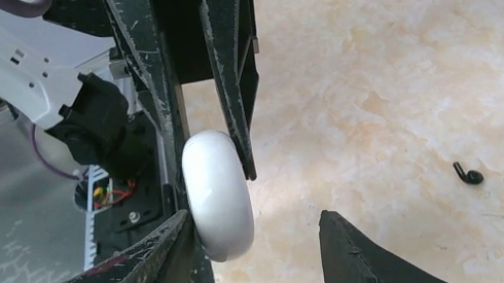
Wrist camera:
**How far does the black earbud at pixel <470, 173> sit from the gripper fingertips?**
around 31.3 centimeters

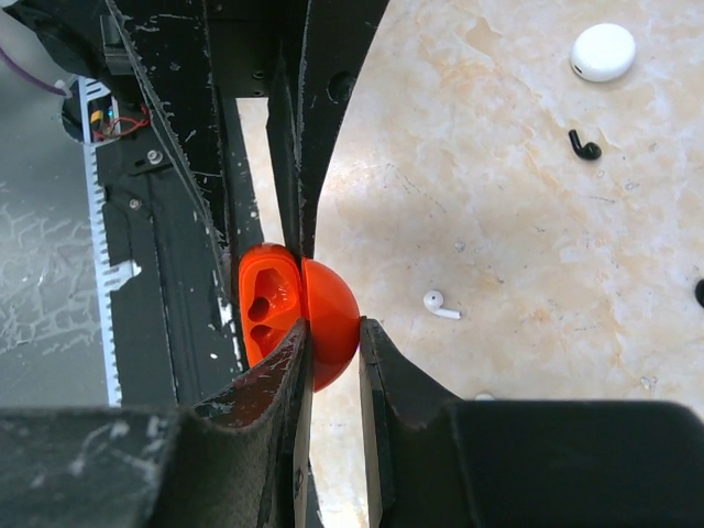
**How far does the domed lid at pixel <333, 319> sit from the gripper fingertips?**
around 1.5 centimeters

